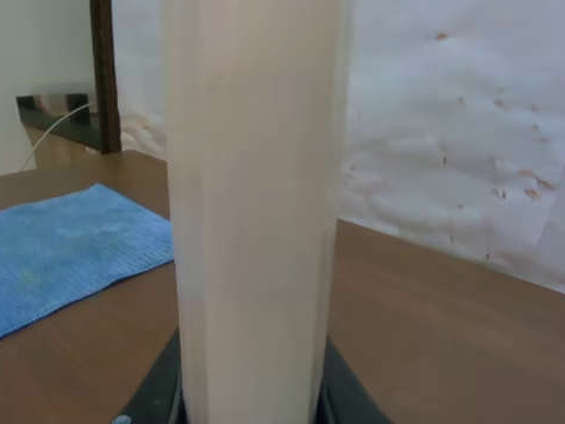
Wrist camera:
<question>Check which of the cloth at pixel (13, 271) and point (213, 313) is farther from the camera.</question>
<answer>the cloth at pixel (13, 271)</answer>
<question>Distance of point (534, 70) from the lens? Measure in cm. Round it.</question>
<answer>41 centimetres</answer>
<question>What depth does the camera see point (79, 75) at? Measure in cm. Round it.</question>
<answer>149 centimetres</answer>
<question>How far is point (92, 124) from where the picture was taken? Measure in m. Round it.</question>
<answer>1.14 metres</answer>
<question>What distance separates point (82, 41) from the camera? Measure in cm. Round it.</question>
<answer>146 centimetres</answer>
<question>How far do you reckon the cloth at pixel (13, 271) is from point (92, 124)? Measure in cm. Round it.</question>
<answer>85 centimetres</answer>
